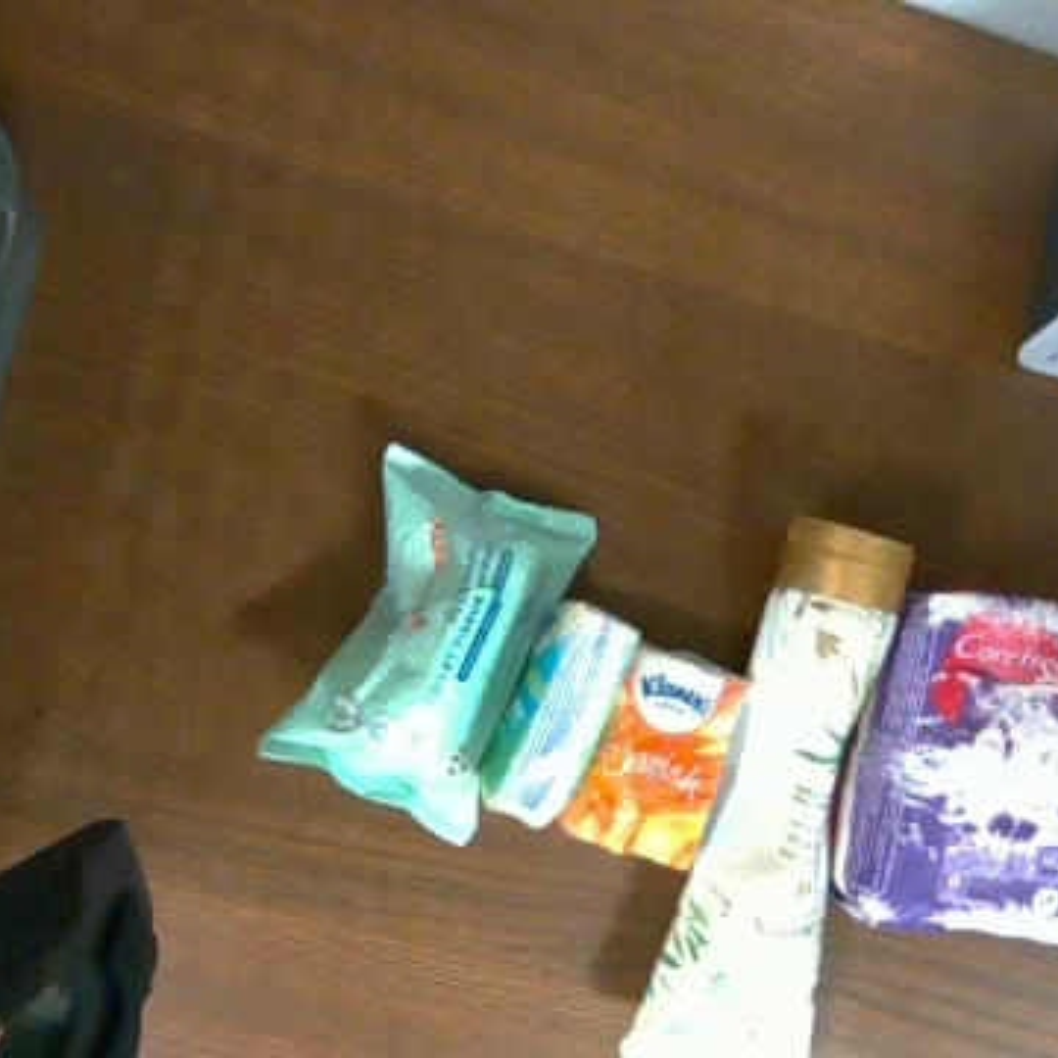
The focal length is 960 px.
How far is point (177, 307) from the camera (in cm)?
36.2
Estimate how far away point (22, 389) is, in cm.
35.2
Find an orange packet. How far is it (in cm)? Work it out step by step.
Location: (639, 806)
Edges: (620, 854), (698, 660)
Size in pixels = sqrt((698 - 620)^2 + (854 - 660)^2) = 209 px
Real size: about 7.6 cm
Distance = focal length * real size / size in pixels = 960 * 7.6 / 209 = 34.9 cm
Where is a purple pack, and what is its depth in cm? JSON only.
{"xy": [1050, 706], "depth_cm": 33.6}
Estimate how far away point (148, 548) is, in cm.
35.5
